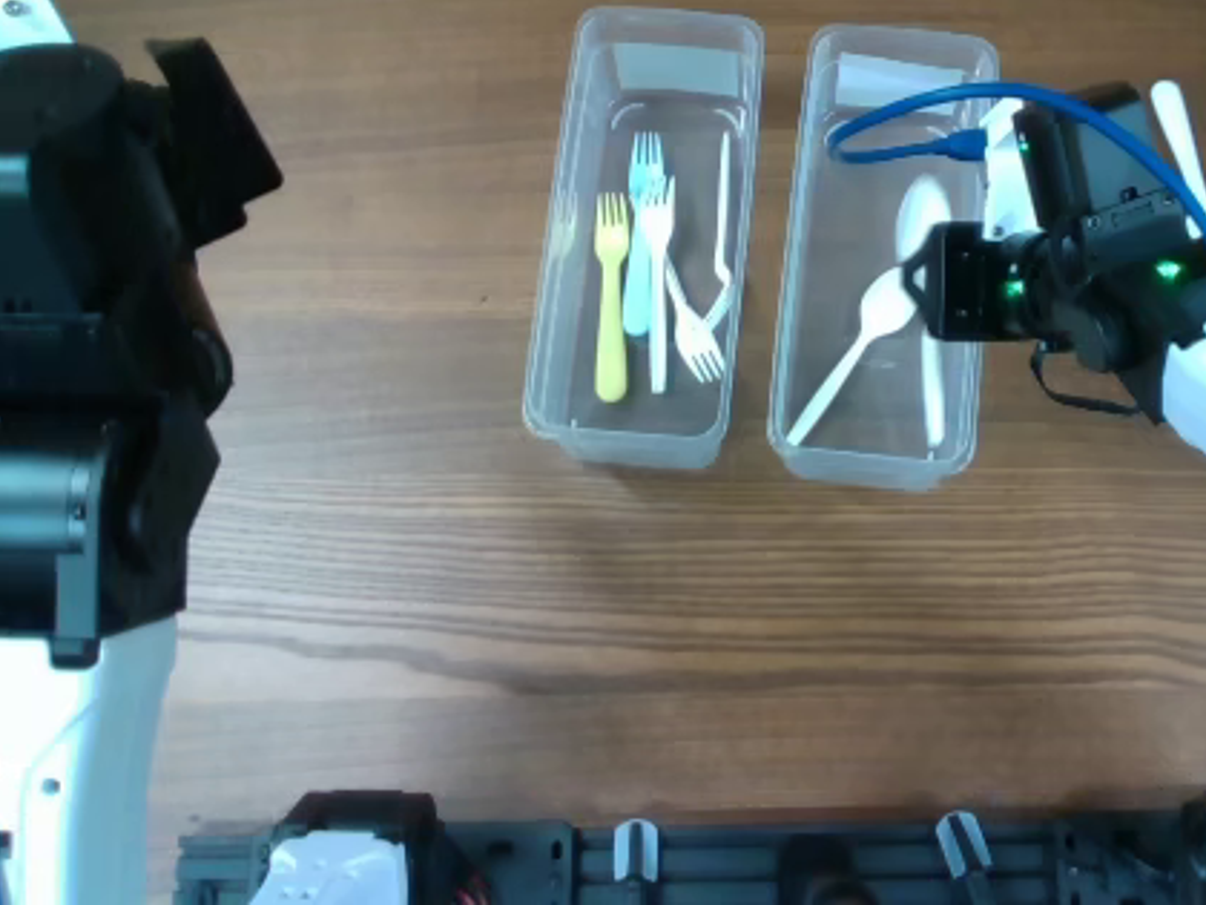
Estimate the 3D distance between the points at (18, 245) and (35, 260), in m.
0.006
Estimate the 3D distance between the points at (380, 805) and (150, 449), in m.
0.373
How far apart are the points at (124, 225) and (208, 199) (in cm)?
12.8
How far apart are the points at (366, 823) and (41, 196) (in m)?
0.419
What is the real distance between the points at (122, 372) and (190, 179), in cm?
13.7
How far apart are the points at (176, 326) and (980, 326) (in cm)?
43.7
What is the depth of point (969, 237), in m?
0.722
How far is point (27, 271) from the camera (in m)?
0.375
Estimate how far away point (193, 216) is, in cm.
52.2
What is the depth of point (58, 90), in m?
0.383
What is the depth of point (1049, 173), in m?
0.636
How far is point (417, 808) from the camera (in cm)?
69.7
